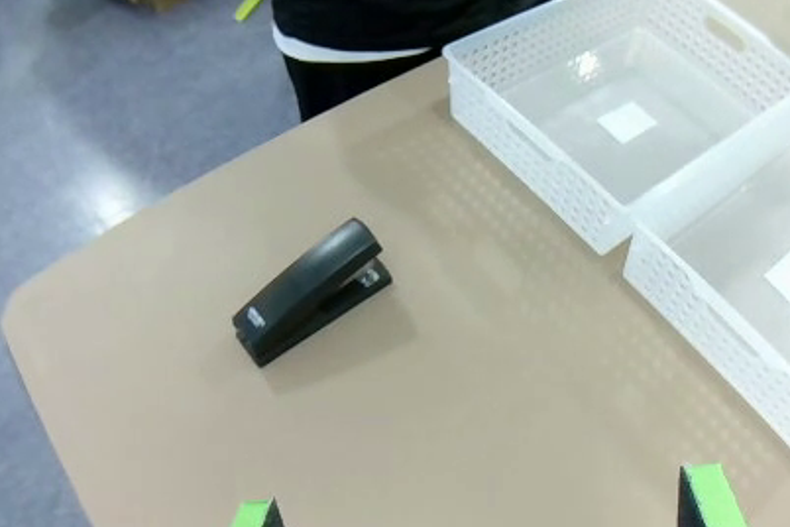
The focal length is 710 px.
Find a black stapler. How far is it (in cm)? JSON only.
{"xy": [338, 272], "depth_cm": 47.8}
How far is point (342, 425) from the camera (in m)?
0.47
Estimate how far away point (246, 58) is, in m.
1.99
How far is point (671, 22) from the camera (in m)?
0.69
